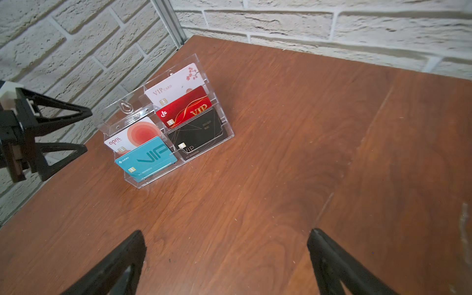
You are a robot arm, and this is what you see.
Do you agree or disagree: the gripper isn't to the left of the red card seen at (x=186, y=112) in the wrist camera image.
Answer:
agree
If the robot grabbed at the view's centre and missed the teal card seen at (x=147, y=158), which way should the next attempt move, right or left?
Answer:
left
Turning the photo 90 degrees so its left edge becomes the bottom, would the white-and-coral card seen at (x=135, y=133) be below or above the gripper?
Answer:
below
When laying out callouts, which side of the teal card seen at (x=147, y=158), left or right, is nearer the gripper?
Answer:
right
